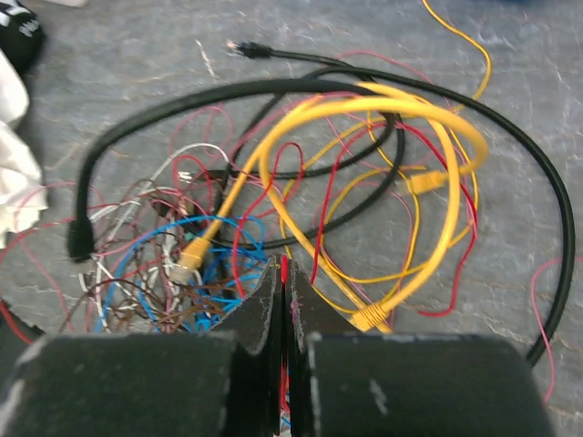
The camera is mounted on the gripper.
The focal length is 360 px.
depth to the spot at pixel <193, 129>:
13.9 inches
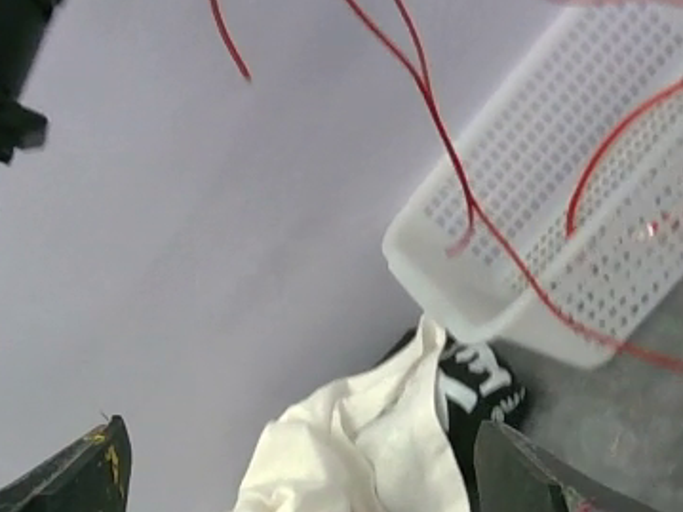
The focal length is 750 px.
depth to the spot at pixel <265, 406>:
28.2 inches
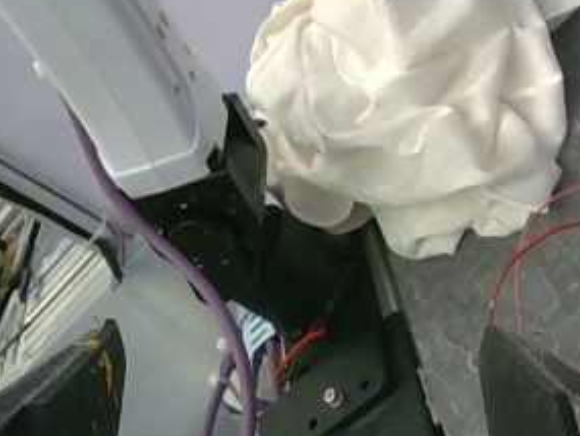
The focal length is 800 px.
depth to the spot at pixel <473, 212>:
16.3 inches
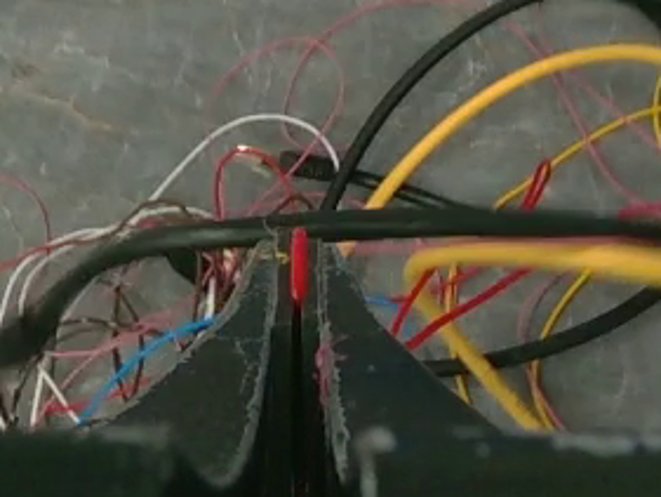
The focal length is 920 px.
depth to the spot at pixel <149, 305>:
15.4 inches
